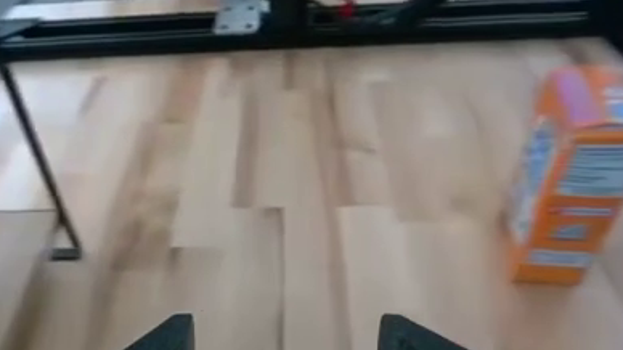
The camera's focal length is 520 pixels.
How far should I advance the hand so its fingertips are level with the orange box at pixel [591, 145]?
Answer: 18.3 centimeters
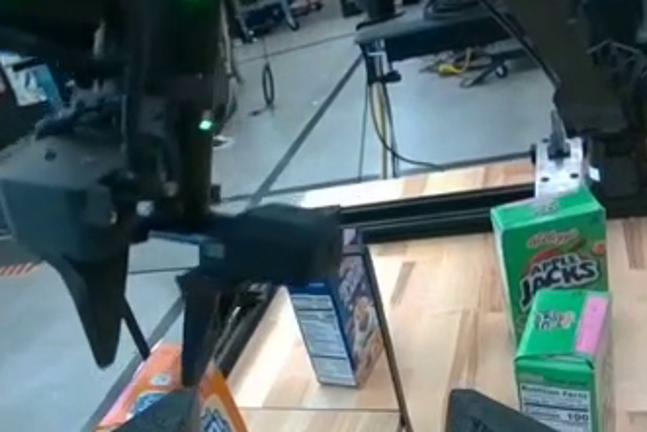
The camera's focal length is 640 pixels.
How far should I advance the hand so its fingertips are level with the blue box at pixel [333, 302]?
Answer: 37.8 centimeters
